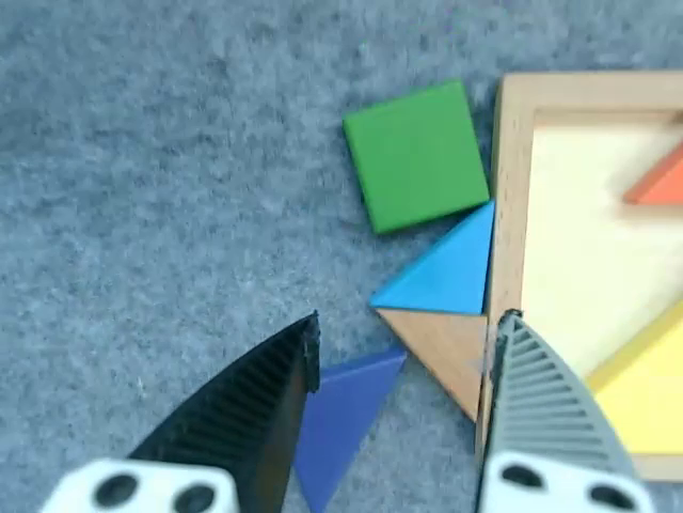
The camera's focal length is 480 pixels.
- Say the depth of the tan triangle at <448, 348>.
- 14.8 cm
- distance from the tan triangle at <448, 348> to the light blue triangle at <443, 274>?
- 2.3 cm
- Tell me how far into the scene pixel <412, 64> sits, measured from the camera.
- 14.1 cm
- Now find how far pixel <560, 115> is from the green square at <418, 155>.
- 4.1 cm
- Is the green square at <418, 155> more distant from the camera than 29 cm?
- no
